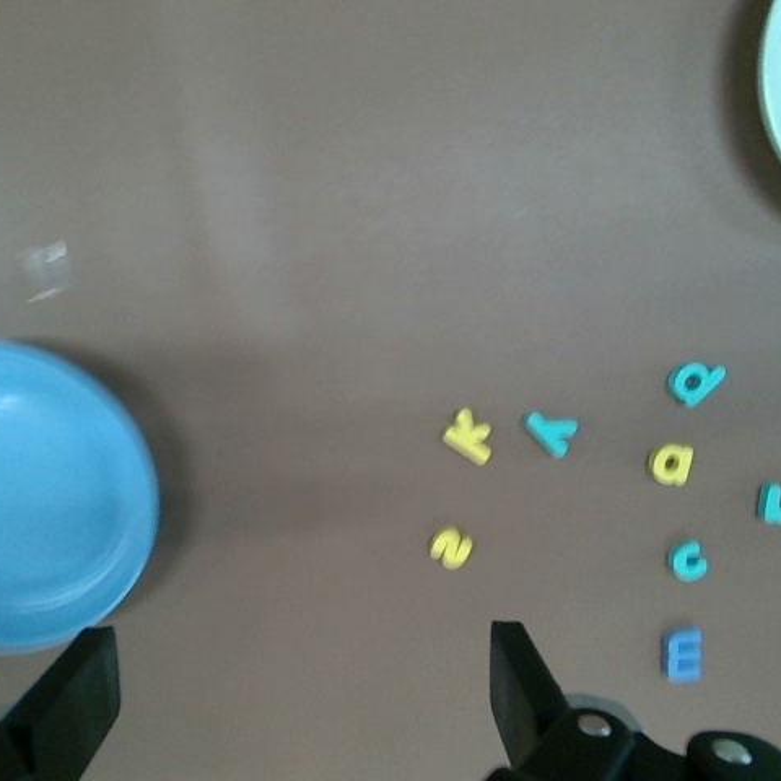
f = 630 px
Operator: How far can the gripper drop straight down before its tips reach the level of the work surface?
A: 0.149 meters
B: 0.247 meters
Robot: B: 0.247 meters
